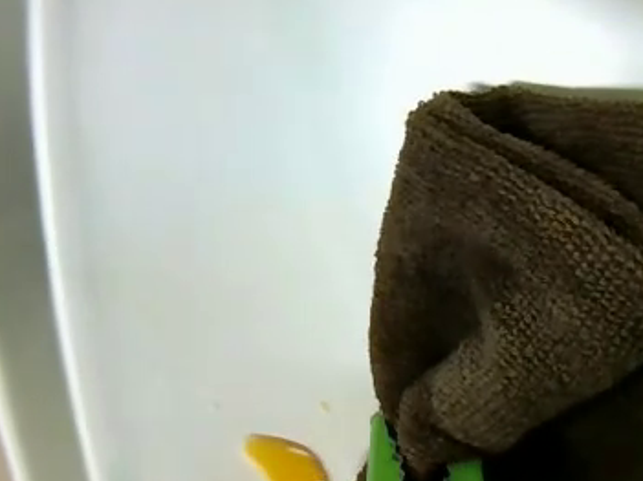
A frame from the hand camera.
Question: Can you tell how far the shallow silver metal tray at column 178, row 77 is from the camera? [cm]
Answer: 18.6

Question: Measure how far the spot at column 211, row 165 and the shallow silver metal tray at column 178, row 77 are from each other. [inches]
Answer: 1.1

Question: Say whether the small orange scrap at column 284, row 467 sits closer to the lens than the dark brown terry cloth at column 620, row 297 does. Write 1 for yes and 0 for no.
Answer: 0

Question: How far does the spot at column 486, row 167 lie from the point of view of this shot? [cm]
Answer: 11.0

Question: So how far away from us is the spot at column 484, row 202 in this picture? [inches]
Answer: 4.4

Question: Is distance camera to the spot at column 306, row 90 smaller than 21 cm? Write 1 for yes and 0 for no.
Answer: 1

